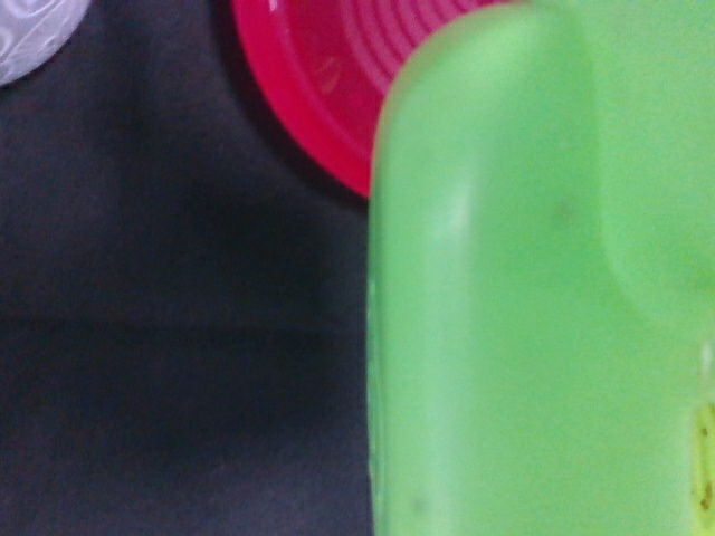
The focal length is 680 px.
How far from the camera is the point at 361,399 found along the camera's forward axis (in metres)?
0.255

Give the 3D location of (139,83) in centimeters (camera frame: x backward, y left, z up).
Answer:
(-25.5, 8.2, 6.9)

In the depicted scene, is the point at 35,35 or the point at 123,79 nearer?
the point at 35,35

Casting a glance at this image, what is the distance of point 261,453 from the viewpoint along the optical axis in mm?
255

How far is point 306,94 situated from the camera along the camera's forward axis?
9.67 inches

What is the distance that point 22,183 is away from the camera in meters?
0.255

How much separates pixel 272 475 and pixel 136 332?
74 mm

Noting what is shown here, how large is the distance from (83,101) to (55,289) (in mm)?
71

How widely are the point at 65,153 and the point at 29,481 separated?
0.404 ft

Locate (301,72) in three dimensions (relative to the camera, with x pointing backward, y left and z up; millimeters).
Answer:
(-247, 21, 71)

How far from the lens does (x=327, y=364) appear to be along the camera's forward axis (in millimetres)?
255

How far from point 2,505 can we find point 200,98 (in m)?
0.169

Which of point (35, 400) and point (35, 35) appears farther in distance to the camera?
point (35, 400)

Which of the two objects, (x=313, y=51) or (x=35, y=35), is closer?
(x=35, y=35)

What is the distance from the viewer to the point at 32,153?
0.255m

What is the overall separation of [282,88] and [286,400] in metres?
0.114

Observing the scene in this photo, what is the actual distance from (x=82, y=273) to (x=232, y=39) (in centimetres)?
10.4

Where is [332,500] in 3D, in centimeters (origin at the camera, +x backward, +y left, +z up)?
(-25.5, 1.0, -8.7)

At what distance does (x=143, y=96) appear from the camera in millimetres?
255

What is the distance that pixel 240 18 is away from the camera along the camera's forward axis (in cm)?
23.5

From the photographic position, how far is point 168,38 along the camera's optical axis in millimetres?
255
